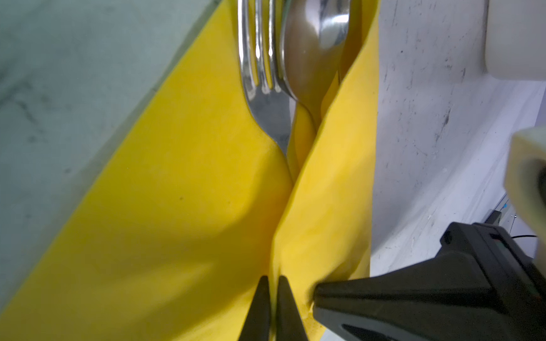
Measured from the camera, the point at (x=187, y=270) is 82 mm away.
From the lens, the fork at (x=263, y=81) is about 79 mm away.
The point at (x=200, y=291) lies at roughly 87 mm from the camera.
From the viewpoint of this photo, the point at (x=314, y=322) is 127 mm away.
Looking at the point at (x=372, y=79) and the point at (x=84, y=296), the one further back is the point at (x=372, y=79).
